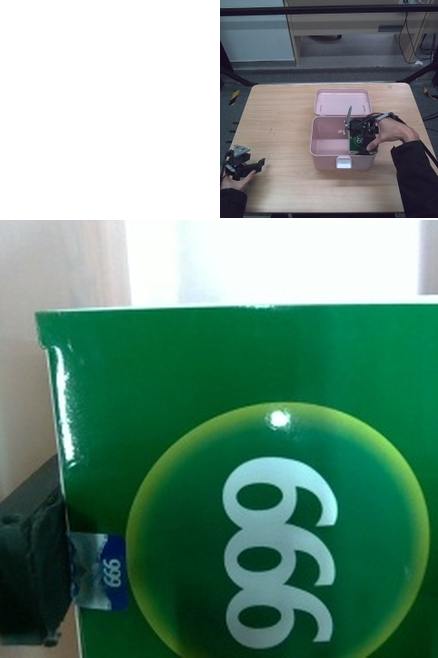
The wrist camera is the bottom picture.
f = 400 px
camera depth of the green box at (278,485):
7.1cm.
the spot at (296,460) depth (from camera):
7.0cm.
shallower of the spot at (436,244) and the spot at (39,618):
The spot at (39,618).
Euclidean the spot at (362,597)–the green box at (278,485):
2.8cm.
